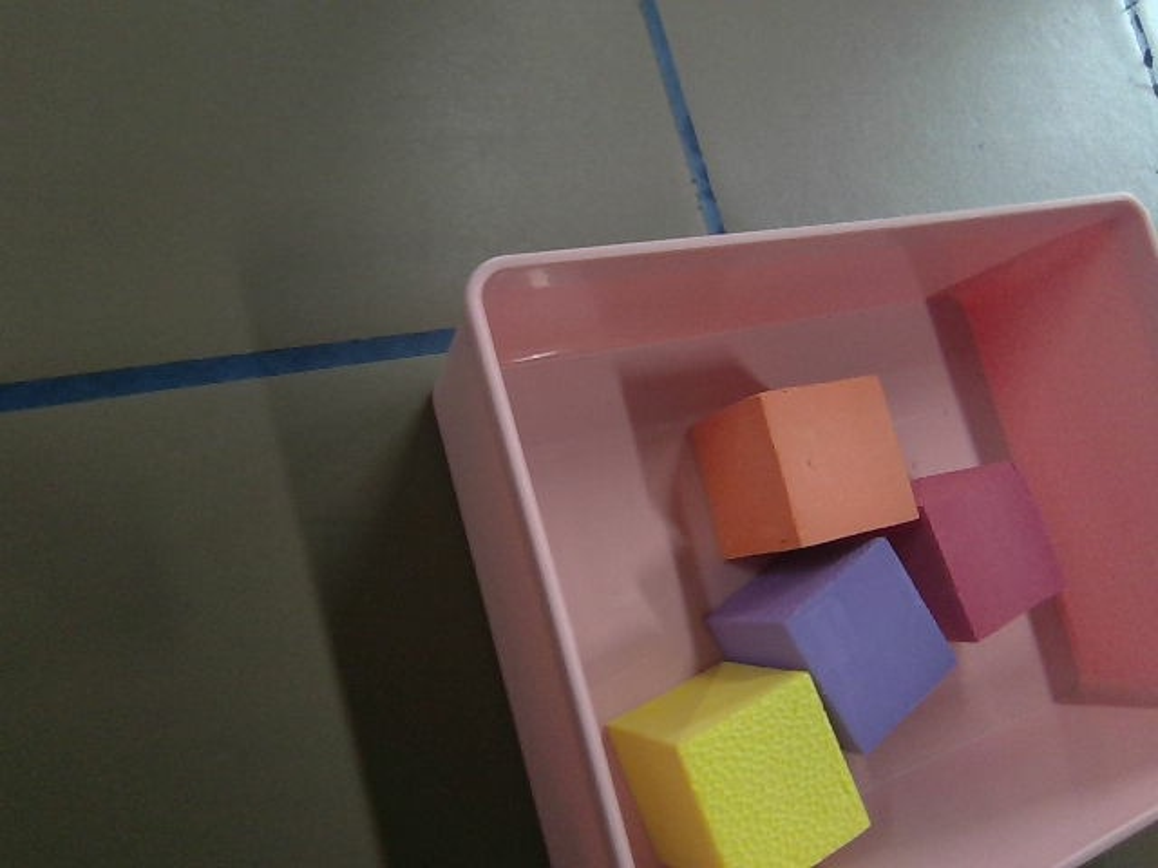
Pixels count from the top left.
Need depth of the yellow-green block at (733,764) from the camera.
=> ~29.2 cm
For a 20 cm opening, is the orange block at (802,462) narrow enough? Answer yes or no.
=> yes
